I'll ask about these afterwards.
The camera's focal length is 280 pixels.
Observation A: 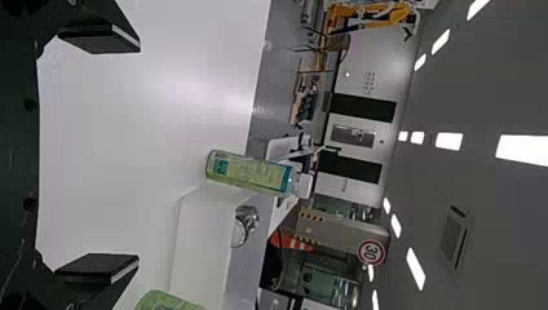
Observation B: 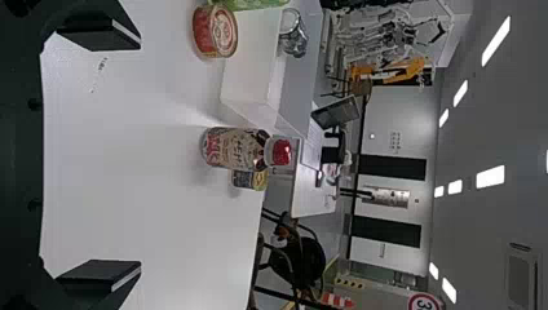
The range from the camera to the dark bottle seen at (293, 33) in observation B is 24 in.
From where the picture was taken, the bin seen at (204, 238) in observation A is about 16 in away.
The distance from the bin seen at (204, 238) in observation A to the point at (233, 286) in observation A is 14 in.
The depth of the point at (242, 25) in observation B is 18 in.
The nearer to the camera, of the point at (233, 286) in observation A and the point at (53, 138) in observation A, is the point at (53, 138) in observation A.
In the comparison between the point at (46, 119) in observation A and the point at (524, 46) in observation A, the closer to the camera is the point at (46, 119) in observation A.
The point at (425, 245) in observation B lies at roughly 290 in from the camera.
